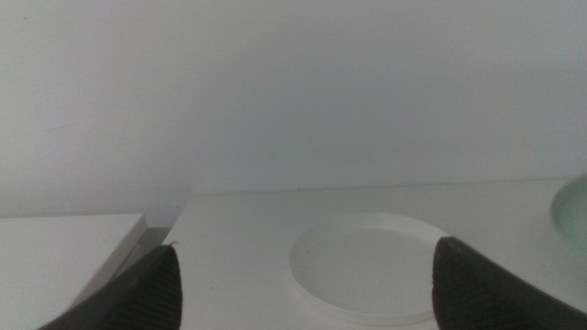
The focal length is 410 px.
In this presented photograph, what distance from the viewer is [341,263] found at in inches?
18.24

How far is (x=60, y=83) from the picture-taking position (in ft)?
1.963

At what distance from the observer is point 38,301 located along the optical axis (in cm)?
43.2

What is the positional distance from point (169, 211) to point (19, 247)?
207 millimetres

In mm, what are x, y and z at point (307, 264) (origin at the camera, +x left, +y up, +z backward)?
(-11, -109, -466)

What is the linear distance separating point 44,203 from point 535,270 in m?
0.700

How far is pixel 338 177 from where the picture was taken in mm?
649

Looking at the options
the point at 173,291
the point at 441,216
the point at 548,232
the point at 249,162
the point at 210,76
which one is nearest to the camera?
the point at 173,291

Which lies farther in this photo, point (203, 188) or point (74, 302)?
point (203, 188)

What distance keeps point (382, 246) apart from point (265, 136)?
0.801ft

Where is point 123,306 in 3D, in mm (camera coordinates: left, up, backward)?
(35, -28, -84)

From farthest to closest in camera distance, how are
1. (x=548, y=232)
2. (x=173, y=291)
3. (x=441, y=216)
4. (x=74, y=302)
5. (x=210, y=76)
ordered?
(x=210, y=76), (x=441, y=216), (x=548, y=232), (x=74, y=302), (x=173, y=291)

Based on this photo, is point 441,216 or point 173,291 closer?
point 173,291

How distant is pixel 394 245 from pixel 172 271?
0.412m

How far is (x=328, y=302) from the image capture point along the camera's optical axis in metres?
0.405

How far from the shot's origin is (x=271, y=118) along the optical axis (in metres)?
0.614

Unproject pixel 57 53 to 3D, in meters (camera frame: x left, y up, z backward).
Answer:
(0.336, 0.159, -0.582)

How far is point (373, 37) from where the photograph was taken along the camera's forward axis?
56.7 centimetres

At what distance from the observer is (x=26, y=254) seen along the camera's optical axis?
0.524 metres

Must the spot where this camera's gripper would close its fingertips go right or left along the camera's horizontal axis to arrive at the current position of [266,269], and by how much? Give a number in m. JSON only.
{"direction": "left", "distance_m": 0.039}

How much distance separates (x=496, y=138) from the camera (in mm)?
620

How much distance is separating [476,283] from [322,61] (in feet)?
1.697

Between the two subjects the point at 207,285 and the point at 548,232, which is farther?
the point at 548,232

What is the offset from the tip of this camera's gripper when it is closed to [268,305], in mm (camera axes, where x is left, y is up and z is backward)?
(33, -107, -287)

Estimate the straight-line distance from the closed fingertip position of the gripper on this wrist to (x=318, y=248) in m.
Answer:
0.381

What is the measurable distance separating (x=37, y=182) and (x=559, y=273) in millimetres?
722

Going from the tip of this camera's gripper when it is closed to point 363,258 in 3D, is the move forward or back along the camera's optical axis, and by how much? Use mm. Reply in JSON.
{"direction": "forward", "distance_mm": 349}
